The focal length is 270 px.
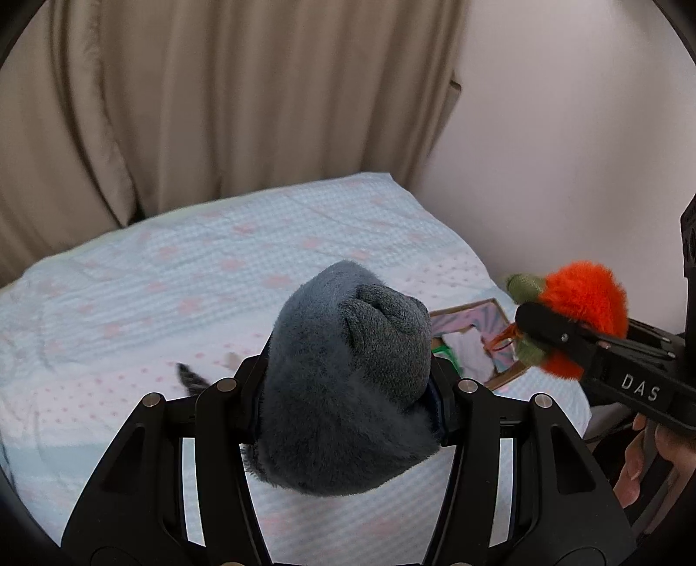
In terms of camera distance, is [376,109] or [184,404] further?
[376,109]

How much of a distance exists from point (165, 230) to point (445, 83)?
3.084ft

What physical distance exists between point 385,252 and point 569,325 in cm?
57.1

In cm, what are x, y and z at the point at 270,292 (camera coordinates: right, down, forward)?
(-15.9, 5.0, 53.2)

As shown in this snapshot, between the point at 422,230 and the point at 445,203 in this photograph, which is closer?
the point at 422,230

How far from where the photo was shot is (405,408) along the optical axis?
0.243ft

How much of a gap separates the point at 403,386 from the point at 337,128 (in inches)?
33.56

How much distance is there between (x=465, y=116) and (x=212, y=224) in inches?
33.11

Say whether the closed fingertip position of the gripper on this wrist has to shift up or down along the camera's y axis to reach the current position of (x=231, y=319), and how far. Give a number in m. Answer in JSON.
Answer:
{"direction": "down", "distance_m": 0.064}

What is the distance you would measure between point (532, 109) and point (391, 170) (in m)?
0.608

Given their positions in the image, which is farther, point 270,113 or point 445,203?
point 445,203

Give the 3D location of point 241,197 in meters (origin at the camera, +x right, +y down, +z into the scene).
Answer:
(-0.287, -0.189, 0.664)

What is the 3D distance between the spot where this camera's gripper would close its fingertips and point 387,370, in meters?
0.057

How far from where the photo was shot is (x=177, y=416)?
6.1 cm

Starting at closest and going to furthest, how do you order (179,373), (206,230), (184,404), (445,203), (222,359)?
1. (184,404)
2. (179,373)
3. (222,359)
4. (206,230)
5. (445,203)

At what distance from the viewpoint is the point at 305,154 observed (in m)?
0.789

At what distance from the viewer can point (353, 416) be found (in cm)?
6.5

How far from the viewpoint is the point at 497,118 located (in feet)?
2.111

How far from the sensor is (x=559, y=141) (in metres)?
0.504

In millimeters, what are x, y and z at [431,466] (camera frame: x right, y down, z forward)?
(139, 333, 342)

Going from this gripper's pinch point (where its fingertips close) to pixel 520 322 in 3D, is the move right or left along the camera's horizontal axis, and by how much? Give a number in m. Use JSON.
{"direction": "right", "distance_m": 0.099}

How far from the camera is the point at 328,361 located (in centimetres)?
7.3

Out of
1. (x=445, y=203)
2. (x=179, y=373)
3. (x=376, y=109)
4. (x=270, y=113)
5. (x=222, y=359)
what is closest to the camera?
(x=179, y=373)

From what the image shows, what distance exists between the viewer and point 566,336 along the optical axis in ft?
0.330

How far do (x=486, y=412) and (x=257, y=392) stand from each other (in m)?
0.070

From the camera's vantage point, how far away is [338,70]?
2.015ft

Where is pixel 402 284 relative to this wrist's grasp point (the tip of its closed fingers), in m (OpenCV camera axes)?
(0.123, 0.005, 0.477)
